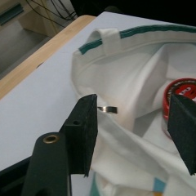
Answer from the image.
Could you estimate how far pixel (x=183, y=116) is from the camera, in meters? 0.080m or so.
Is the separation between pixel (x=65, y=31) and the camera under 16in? No
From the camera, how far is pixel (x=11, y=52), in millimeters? Maybe 1702mm.
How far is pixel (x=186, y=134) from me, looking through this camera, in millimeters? Maybe 77mm.
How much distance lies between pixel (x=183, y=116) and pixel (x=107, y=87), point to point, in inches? Around 7.3in.
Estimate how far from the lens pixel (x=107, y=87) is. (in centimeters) I'd say 26.3cm.
